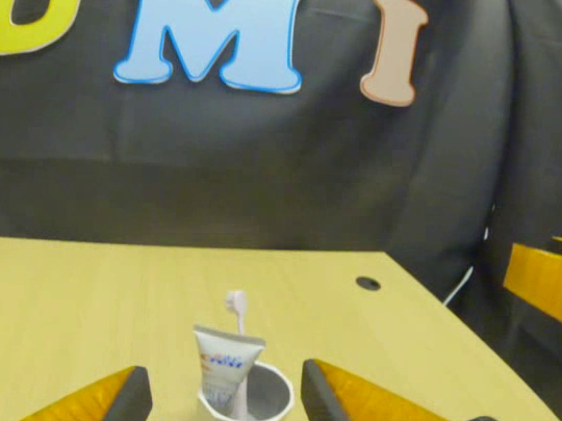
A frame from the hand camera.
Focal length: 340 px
Relative to the camera, pixel x=251, y=265 sits at a depth of 69.7 cm.
The camera's distance to pixel x=253, y=155 comes out to 68.8 cm.
Between pixel x=460, y=312 and pixel x=231, y=286, the one more in the foreground is pixel x=231, y=286.
